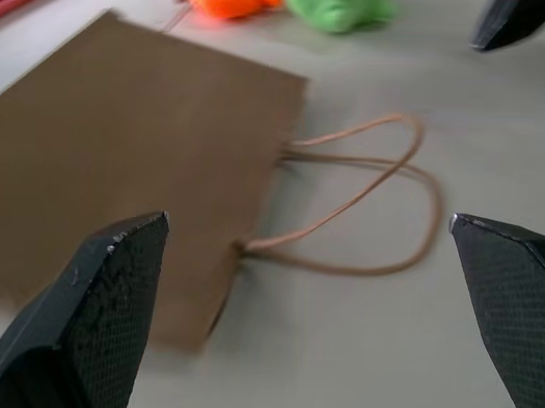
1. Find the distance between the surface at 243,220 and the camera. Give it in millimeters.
That's 211 mm.
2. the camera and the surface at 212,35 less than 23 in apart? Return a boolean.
true
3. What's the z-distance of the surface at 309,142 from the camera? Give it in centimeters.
It's roughly 25.8 cm from the lens.
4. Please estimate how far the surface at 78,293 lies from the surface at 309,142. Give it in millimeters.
Somewhere around 210 mm.
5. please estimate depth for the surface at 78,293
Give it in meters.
It's 0.062 m away.
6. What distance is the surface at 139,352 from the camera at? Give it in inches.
The surface at 139,352 sits about 3.1 in away.
